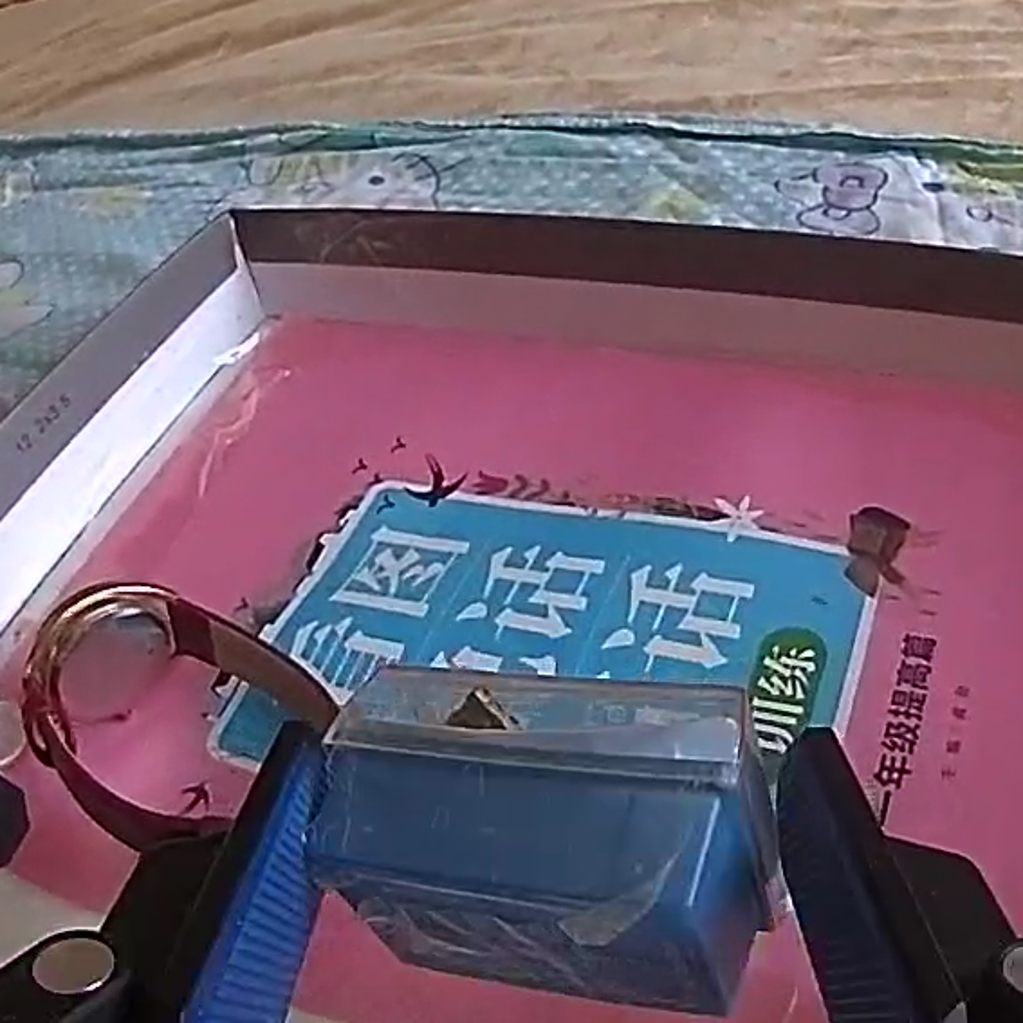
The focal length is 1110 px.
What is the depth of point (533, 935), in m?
0.100
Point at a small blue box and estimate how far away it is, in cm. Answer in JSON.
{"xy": [571, 838], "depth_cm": 9.7}
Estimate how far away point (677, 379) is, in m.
0.278
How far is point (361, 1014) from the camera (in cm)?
16.9
